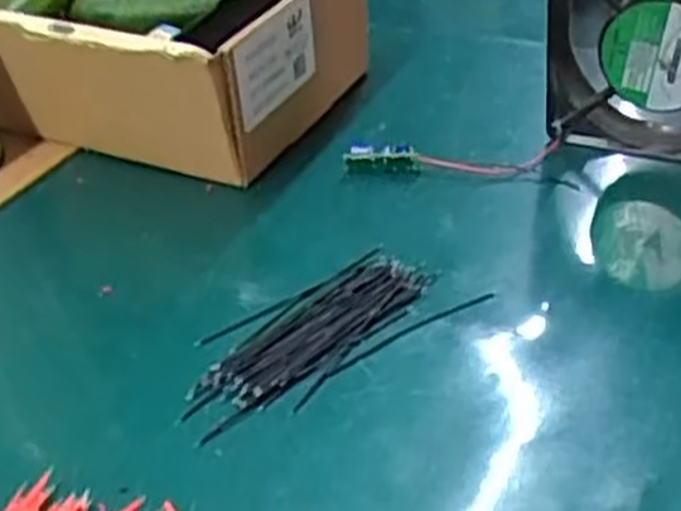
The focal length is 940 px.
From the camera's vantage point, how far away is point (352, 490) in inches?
13.59

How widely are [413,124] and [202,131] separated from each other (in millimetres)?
132

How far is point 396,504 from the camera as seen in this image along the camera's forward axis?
1.102 feet

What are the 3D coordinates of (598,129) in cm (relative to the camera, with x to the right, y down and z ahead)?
(14.4, -7.0, 51.1)

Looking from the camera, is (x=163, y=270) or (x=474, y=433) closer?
(x=474, y=433)

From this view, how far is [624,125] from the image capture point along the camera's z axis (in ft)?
1.691

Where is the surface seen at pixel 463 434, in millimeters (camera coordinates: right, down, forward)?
(47, 69, 359)

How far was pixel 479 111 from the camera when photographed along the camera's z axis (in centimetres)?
56.1

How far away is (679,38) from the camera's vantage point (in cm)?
45.2

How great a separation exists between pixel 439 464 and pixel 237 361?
0.104 m

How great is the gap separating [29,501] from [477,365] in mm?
179

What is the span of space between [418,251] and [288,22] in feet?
0.506

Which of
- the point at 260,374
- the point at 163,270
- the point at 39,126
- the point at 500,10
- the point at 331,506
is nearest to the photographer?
the point at 331,506

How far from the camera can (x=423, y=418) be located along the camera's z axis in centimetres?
36.8

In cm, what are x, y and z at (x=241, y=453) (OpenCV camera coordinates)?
(-3.8, 7.7, 36.7)

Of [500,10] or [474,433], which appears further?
[500,10]

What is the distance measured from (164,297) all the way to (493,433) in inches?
6.99

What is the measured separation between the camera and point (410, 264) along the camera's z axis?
44.2 cm

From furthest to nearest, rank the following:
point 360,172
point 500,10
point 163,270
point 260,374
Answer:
point 500,10 → point 360,172 → point 163,270 → point 260,374

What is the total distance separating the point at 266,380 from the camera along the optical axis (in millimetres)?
394

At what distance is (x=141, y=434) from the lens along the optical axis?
1.253 ft

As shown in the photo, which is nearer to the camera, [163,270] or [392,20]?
[163,270]

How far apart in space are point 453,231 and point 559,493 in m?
0.169
